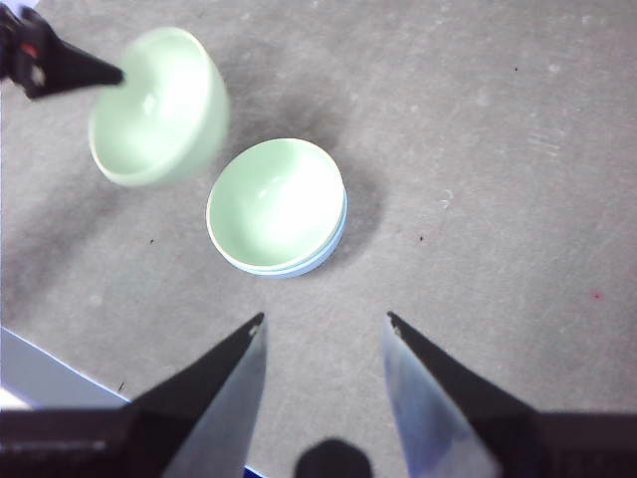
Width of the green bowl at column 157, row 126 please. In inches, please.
5.4 in

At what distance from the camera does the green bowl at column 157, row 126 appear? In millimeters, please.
448 mm

